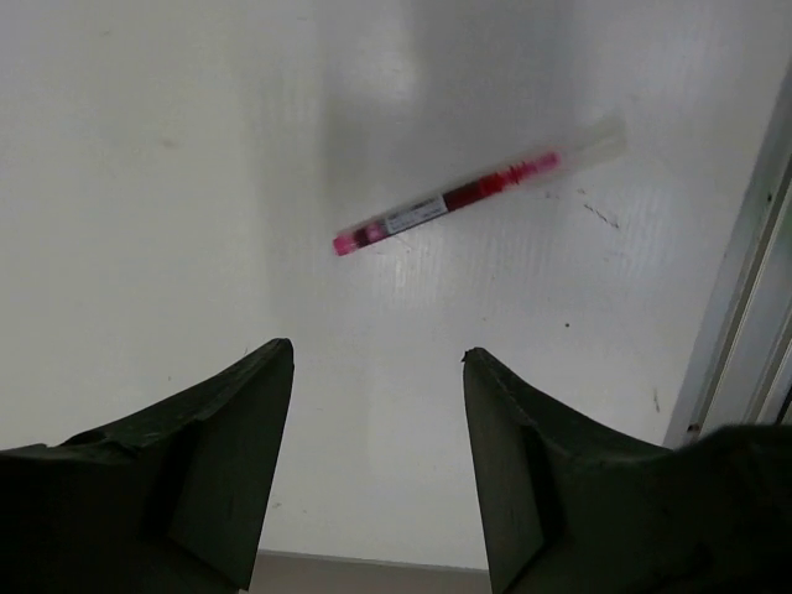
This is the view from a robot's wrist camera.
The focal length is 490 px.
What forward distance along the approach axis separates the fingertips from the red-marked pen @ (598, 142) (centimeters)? Approx. 11.0 cm.
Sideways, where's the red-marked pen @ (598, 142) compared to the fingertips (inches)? Around 3.7 in to the right.
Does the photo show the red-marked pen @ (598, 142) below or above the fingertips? The red-marked pen @ (598, 142) appears above the fingertips in the photo.
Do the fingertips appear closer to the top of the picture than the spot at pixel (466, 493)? Yes.
